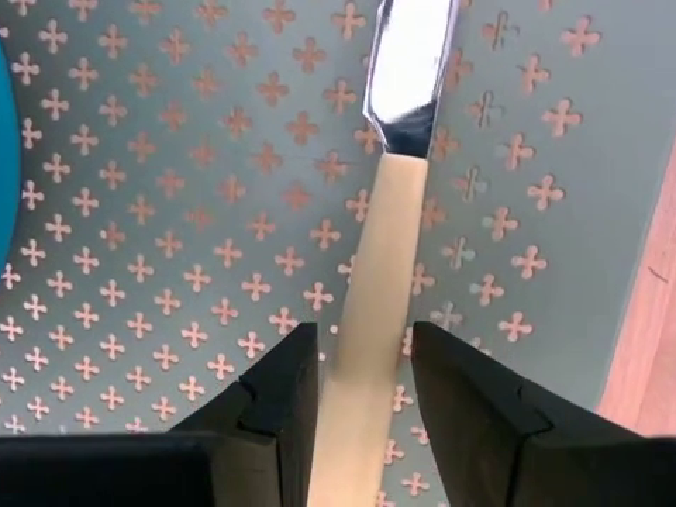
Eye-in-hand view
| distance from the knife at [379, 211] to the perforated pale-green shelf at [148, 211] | 5 cm. |
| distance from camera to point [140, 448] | 3 cm. |
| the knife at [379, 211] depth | 9 cm. |
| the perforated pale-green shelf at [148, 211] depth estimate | 11 cm. |
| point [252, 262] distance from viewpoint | 11 cm. |
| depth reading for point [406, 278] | 10 cm. |
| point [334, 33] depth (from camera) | 9 cm. |
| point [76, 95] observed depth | 10 cm. |
